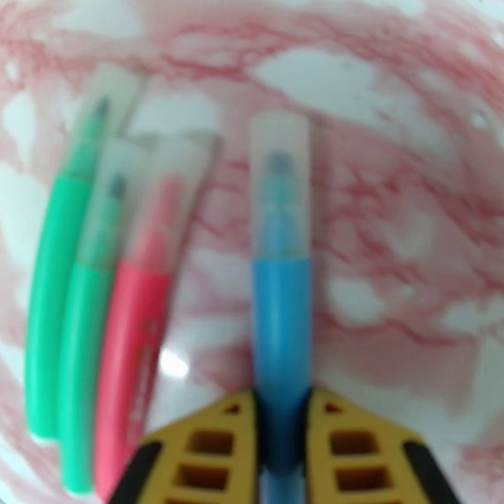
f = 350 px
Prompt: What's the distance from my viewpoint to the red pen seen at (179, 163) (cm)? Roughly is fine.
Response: Somewhere near 10 cm.

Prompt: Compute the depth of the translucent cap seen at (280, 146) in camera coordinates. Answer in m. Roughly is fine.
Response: Approximately 0.09 m.

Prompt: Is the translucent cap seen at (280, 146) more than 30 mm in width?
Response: nope

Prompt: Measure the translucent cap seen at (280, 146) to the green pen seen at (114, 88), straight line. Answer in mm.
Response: It's about 61 mm.

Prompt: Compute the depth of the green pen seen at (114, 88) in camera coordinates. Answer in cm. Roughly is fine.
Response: Looks like 10 cm.

